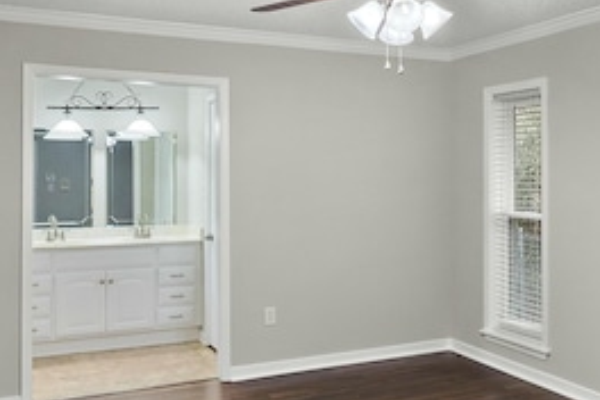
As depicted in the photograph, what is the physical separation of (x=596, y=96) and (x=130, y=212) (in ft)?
14.0

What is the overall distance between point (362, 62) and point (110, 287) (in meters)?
2.74

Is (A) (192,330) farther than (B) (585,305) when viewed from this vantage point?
Yes

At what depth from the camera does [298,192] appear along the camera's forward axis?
5.08 meters

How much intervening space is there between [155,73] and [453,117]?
2391 mm

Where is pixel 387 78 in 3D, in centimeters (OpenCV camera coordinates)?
(69, -95, 531)

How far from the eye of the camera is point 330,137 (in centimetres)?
516

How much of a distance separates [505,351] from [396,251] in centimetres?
110

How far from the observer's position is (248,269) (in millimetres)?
4934

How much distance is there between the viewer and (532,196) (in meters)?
4.89

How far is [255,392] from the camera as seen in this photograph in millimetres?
4636

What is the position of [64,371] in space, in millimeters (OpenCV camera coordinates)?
(-1721, 1264, 5214)

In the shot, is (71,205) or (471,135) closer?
(471,135)

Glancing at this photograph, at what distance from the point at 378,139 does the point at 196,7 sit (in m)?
1.80

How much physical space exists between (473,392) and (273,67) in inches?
104

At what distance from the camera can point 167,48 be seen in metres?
4.69

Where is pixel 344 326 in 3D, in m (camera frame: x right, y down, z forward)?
(0.35, 0.96, 5.22)

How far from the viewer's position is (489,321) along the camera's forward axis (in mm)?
5173

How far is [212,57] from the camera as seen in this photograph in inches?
189

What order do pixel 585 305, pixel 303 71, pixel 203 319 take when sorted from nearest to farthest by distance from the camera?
pixel 585 305
pixel 303 71
pixel 203 319

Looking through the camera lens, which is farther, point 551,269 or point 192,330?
point 192,330

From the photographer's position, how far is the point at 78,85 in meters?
6.38

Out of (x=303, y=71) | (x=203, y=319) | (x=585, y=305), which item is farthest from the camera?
(x=203, y=319)
